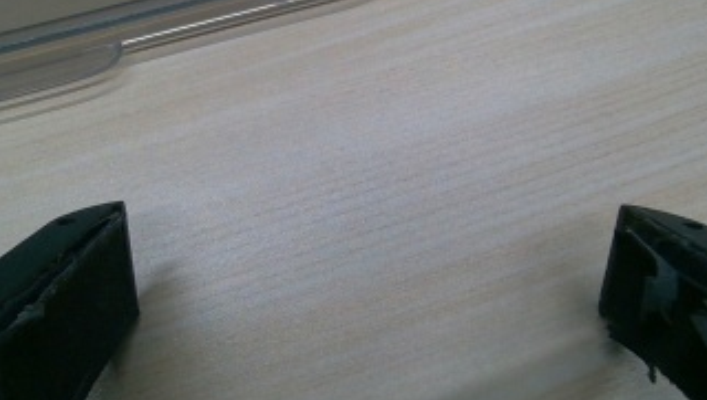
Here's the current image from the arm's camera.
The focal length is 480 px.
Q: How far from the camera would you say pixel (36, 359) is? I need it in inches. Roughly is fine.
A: about 2 in
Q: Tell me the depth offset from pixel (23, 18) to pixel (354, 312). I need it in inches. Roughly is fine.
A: about -1 in
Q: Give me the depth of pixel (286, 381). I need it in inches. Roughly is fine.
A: about 4 in
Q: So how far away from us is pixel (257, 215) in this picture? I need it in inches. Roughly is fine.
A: about 4 in
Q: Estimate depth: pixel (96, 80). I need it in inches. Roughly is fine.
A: about 5 in
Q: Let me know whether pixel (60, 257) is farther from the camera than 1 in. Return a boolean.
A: true
